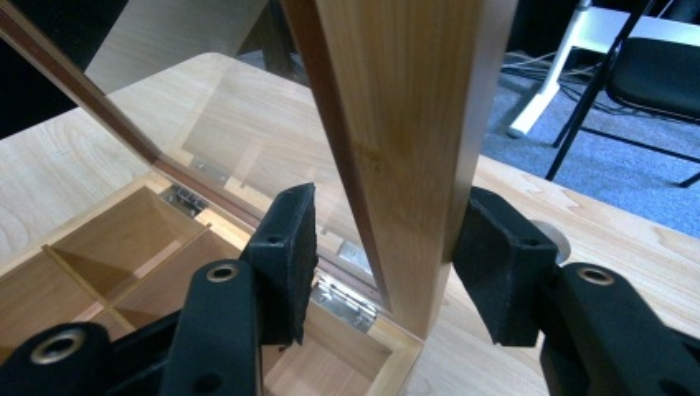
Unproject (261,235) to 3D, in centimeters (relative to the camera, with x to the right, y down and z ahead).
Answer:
(-1.9, 0.8, 7.6)

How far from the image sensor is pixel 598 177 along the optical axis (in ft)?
4.179

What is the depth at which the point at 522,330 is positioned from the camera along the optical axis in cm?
7.7

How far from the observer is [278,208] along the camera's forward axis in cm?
8.8

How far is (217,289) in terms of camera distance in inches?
2.46

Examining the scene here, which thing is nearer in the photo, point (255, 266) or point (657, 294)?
point (255, 266)

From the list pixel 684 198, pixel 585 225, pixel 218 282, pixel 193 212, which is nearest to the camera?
pixel 218 282

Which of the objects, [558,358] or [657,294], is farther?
[657,294]

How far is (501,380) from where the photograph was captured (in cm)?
23.6

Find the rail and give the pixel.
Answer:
(413,149)

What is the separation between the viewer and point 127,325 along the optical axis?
187mm

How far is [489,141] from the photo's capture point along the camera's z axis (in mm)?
1428

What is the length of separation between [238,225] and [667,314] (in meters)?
0.321

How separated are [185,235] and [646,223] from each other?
1.334 ft

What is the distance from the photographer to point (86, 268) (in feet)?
0.810

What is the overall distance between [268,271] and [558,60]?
177.1 centimetres

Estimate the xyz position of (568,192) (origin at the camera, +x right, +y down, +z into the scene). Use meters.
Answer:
(0.222, -0.005, 0.361)

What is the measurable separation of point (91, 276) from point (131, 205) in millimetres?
57
